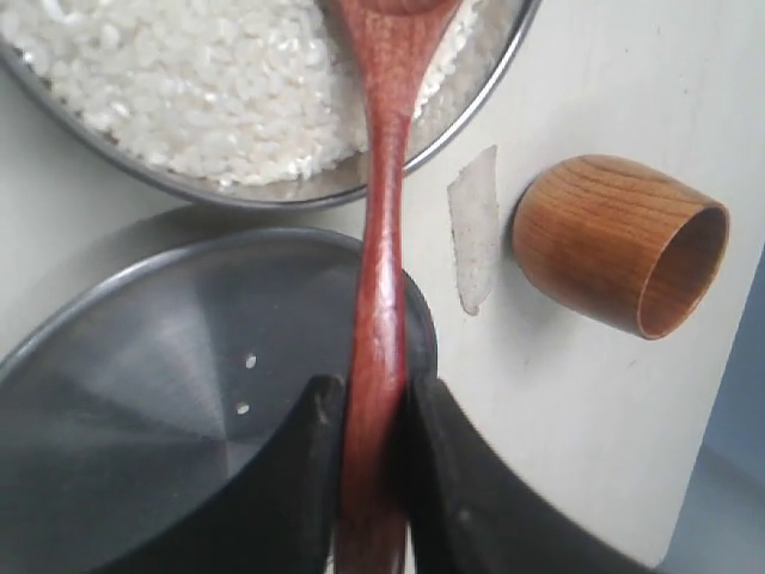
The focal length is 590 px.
- I'm curious how wide the cup is.
A. 4.5 cm
B. 2.2 cm
C. 20.1 cm
D. 9.6 cm
- D
- How far apart, point to point, are the bowl at 503,23 and the cup at 614,239?
A. 18.6 cm
B. 7.7 cm
C. 4.9 cm
D. 11.9 cm
- D
- Depth comparison between the spoon and the bowl at 503,23: which is farther?
A. the spoon
B. the bowl
- B
